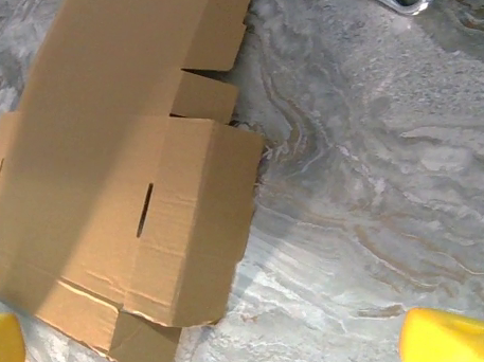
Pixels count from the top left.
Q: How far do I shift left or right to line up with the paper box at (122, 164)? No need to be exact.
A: left: 7 cm
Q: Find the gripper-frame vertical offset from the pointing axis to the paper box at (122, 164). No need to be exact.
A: down: 6 cm
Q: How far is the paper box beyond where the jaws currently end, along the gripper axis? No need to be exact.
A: 22 cm
